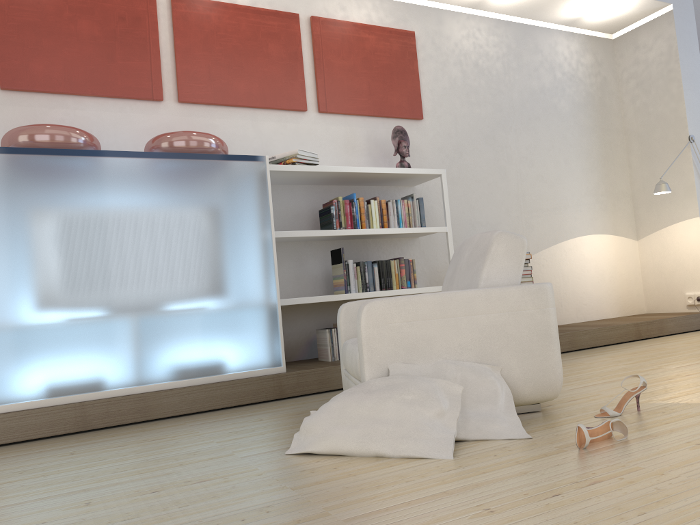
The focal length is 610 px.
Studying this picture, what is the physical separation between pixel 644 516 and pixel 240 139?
12.5ft

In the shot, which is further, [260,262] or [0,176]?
[260,262]

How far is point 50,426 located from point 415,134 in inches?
143

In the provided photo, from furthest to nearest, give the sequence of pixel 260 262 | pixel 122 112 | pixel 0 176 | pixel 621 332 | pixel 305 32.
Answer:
pixel 621 332, pixel 305 32, pixel 122 112, pixel 260 262, pixel 0 176

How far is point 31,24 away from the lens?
12.9 feet

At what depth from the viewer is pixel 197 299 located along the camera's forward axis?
3623 mm

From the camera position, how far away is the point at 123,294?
135 inches

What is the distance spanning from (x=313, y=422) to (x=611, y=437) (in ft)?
3.63

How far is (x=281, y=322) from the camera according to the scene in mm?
3849

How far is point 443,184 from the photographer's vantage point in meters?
4.83

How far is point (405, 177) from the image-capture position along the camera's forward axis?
4824mm

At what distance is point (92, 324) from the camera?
11.0 ft

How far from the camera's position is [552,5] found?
5837mm

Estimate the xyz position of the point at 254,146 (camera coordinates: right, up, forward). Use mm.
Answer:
(-725, 881, 4611)

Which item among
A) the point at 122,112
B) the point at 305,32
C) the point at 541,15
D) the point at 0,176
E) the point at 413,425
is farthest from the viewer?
the point at 541,15

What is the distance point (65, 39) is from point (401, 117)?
8.65 ft

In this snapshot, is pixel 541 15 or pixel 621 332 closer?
pixel 621 332

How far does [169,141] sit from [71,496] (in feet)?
7.56

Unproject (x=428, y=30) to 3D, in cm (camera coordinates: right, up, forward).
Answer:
(72, 210, 550)

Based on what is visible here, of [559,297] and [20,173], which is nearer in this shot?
[20,173]

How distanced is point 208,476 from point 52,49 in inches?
125

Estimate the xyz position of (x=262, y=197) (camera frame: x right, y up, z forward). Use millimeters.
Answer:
(-562, 413, 3876)

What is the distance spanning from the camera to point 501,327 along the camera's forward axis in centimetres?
262
